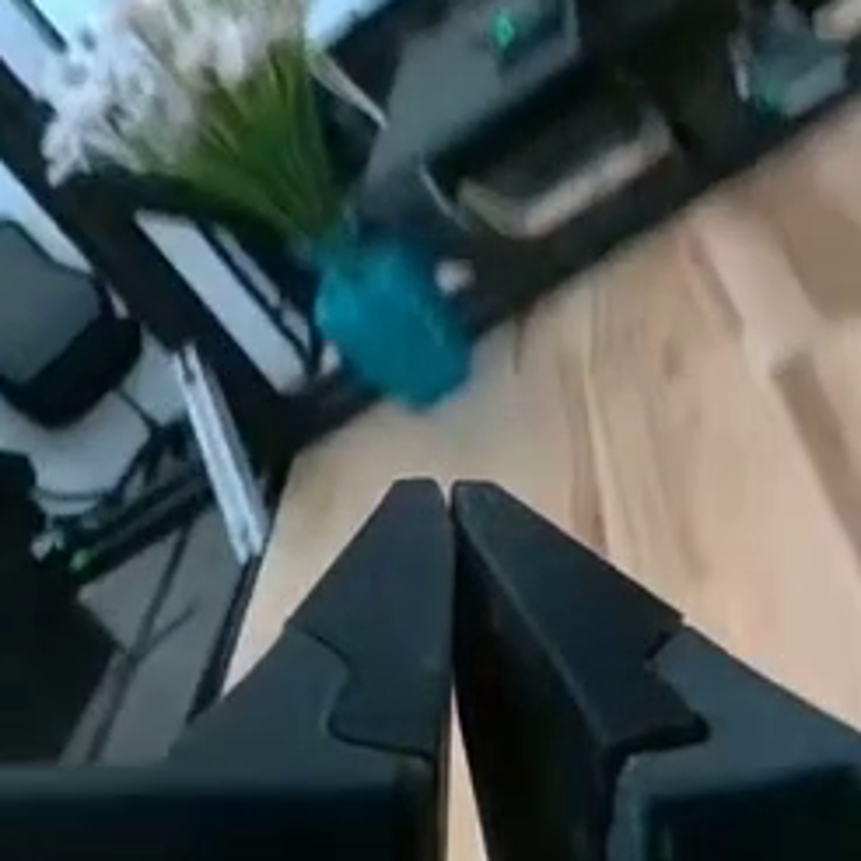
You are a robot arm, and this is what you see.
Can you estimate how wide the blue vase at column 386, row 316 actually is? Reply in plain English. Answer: That'd be about 2.9in.
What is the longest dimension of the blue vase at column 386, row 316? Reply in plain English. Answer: Roughly 4.7in.
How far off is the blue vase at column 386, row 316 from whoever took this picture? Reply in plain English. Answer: 27.2in, roughly.
